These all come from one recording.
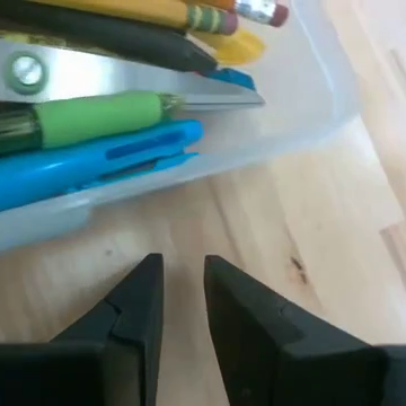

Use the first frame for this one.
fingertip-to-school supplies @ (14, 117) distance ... 6.3 cm
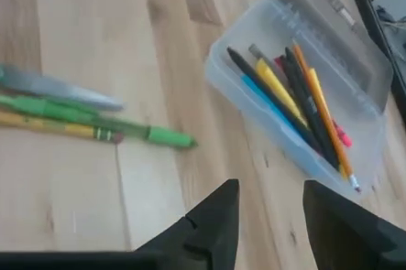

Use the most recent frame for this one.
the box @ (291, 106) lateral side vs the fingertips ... right
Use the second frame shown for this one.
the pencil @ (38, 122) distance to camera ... 19.4 cm
